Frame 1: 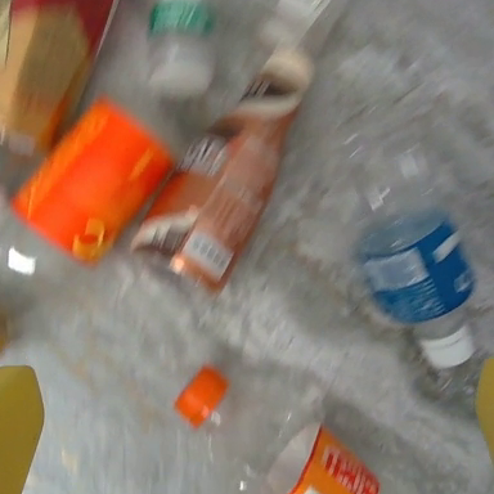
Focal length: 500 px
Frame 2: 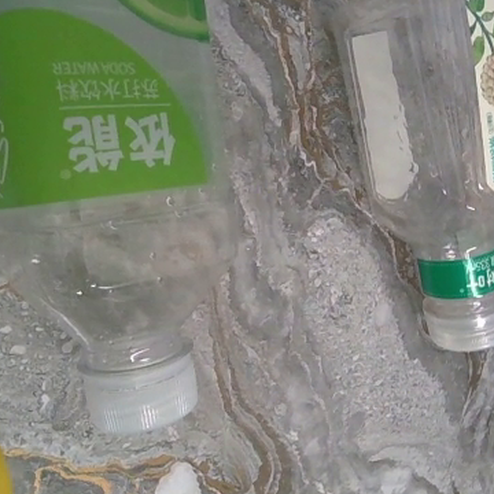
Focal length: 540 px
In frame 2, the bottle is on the left.
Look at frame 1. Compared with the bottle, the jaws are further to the left in the image.
